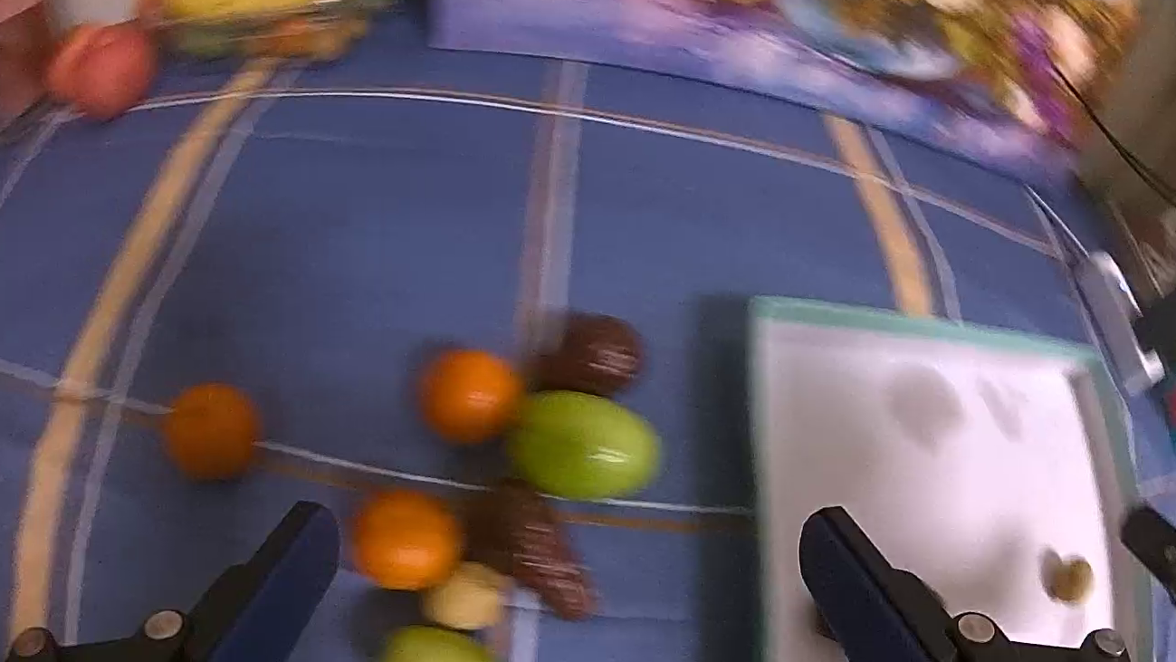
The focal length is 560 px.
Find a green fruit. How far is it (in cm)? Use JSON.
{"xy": [582, 447], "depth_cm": 18.4}
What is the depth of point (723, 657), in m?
0.179
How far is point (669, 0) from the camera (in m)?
0.311
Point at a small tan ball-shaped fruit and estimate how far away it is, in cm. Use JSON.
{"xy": [472, 599], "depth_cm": 16.5}
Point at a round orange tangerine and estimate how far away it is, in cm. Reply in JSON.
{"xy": [466, 390], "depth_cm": 19.4}
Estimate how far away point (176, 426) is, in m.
0.171
